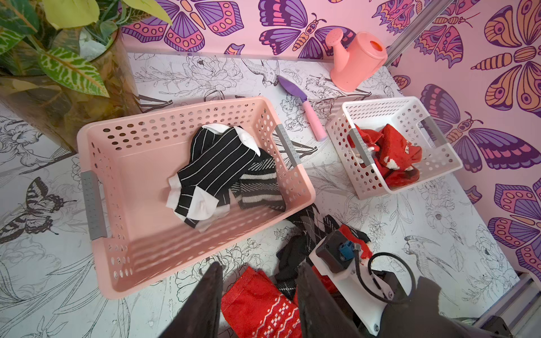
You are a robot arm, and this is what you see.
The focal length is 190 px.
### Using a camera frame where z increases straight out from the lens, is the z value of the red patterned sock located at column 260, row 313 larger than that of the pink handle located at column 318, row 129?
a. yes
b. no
b.

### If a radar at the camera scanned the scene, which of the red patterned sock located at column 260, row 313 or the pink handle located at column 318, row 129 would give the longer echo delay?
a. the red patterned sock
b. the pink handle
b.

